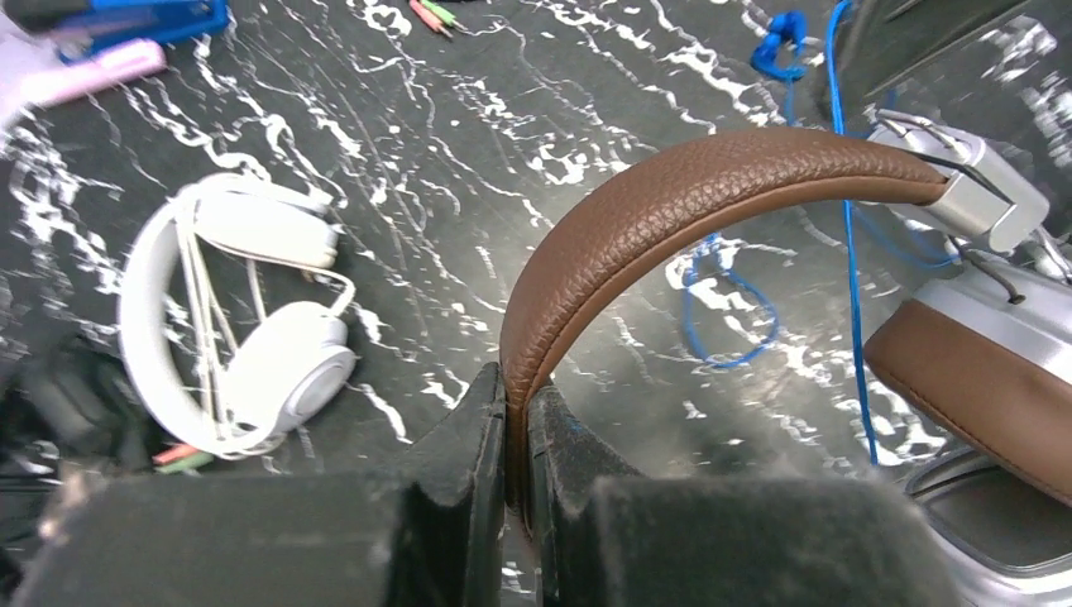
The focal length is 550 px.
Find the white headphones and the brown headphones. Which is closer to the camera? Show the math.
White headphones: at (288, 369), depth ≈ 34.1 cm
Brown headphones: at (727, 177), depth ≈ 10.4 cm
Depths: 10.4 < 34.1
Closer to the camera: brown headphones
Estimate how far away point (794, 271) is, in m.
0.391
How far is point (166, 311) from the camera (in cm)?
42.9
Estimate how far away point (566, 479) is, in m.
0.072
